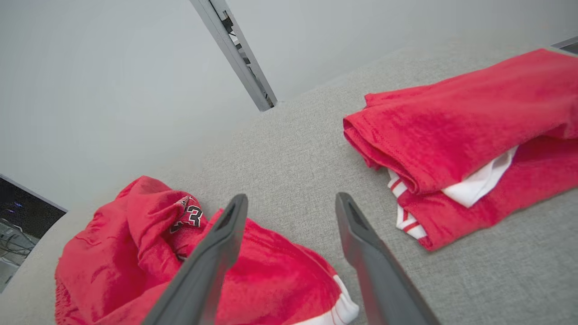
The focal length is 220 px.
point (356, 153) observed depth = 0.227 m.
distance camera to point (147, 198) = 0.223 m.
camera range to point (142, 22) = 0.517 m.
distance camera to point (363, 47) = 0.597 m.
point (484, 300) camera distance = 0.124 m.
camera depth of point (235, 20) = 0.539 m.
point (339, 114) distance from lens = 0.286 m.
